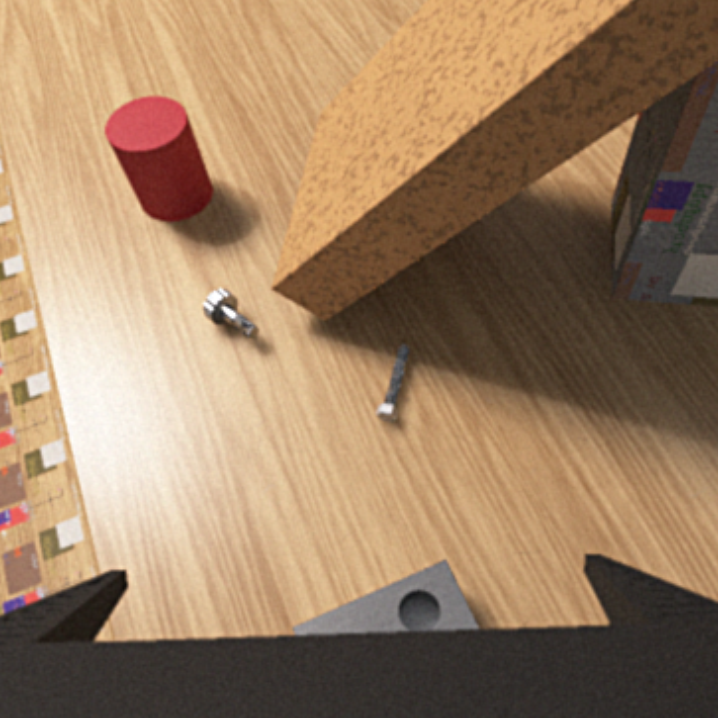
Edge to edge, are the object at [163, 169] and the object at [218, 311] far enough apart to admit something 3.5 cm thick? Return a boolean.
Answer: true
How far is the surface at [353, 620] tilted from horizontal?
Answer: 0°
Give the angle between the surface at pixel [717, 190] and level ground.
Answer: 90°
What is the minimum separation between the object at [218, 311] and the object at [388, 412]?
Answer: 7.5 cm
